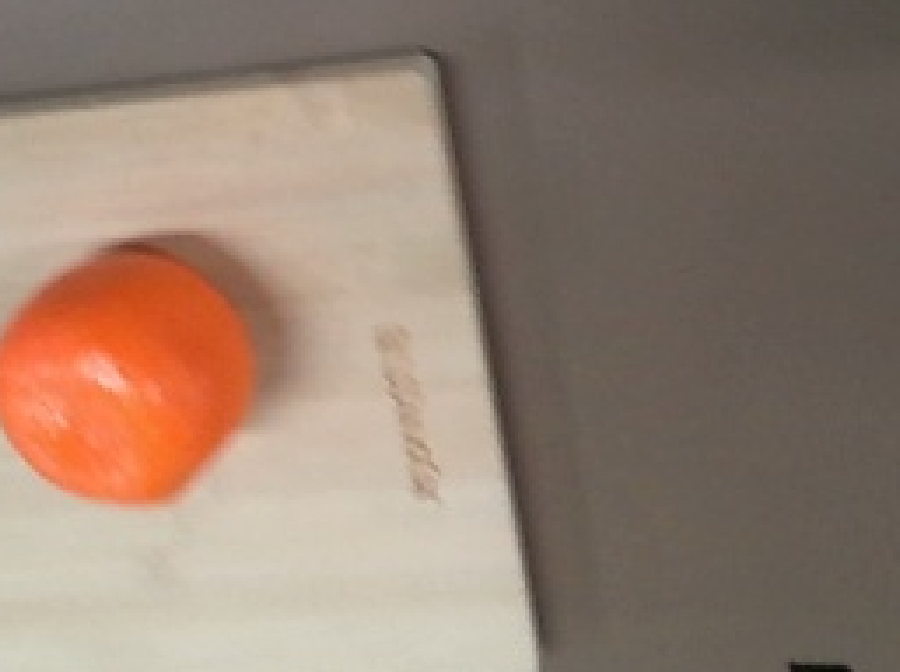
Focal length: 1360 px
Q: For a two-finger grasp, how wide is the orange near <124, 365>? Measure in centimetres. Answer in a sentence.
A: The width across the orange near <124, 365> works out to 7.2 centimetres.
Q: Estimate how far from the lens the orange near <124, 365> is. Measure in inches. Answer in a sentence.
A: The range from the camera to the orange near <124, 365> is 14.7 inches.
